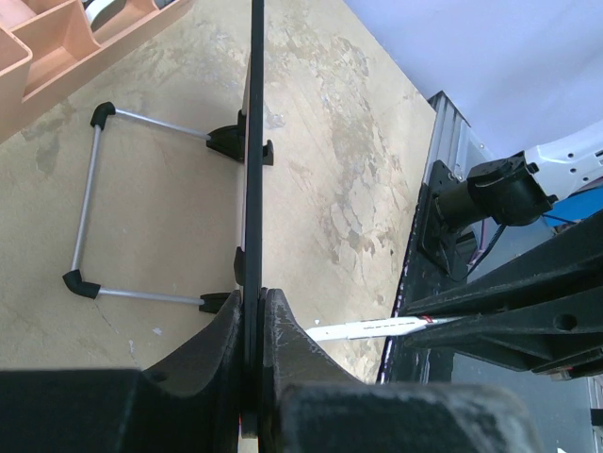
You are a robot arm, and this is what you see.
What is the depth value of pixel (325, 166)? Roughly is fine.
Somewhere near 20 in.
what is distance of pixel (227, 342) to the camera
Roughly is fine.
4 in.
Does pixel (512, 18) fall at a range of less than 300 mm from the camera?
No
